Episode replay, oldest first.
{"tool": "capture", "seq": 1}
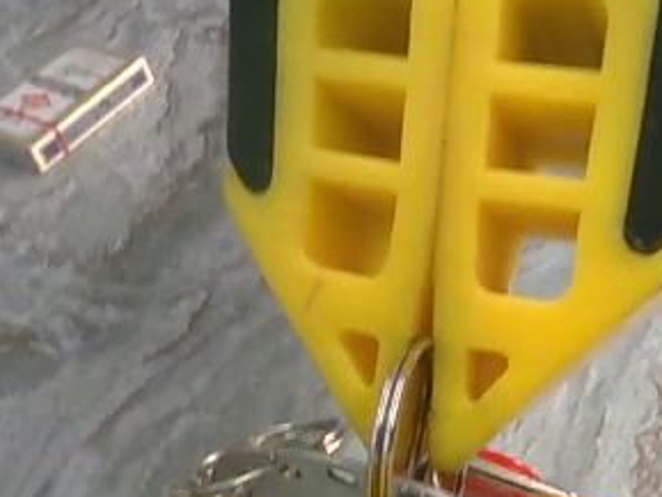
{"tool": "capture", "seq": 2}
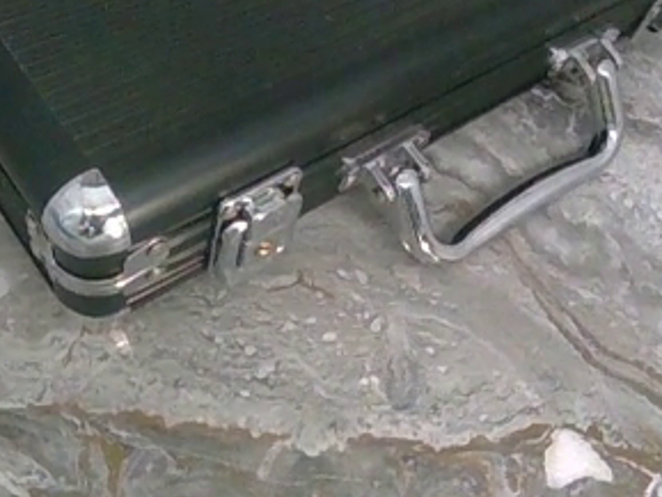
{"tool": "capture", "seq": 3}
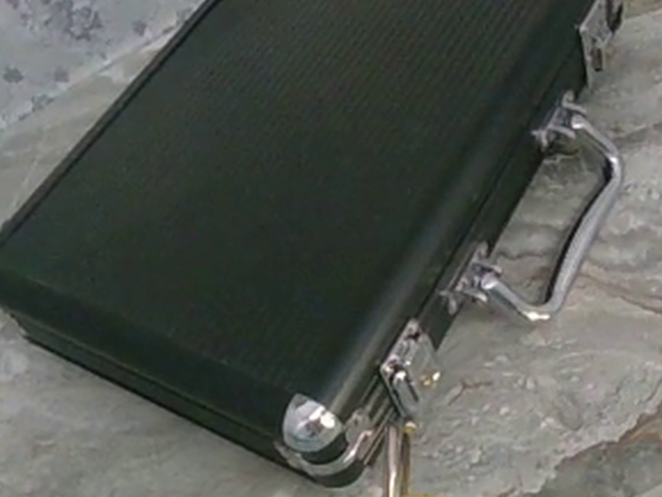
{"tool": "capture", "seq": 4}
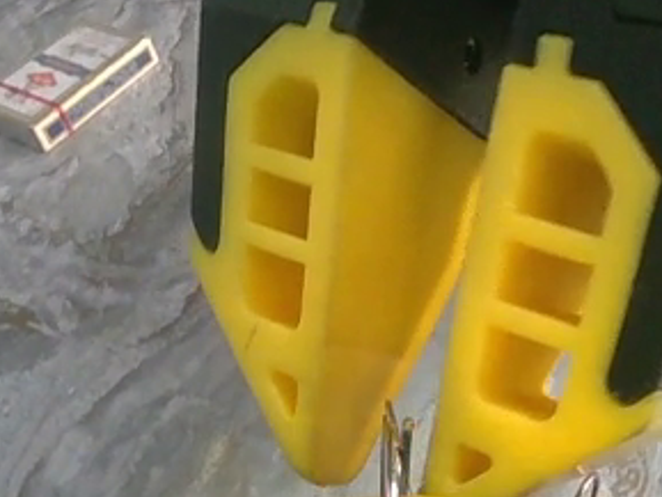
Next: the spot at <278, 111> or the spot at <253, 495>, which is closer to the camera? spot at <278, 111>
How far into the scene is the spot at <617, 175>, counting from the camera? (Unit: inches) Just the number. 3.7
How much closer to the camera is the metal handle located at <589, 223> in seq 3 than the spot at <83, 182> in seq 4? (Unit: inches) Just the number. 2.5
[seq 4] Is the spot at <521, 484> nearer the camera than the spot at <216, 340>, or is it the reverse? spot at <521, 484>
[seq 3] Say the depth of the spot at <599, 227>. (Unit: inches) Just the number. 15.7
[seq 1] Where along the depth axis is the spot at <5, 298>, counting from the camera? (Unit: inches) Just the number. 16.4
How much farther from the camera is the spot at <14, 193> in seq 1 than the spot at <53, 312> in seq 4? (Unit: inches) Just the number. 2.8
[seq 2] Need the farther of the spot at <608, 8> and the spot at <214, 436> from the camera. spot at <608, 8>
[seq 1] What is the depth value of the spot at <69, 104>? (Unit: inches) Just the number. 19.3
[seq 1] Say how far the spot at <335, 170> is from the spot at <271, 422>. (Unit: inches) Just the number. 9.9
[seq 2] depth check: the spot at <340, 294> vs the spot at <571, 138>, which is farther spot at <571, 138>
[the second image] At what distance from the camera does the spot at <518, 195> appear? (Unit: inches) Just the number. 11.9
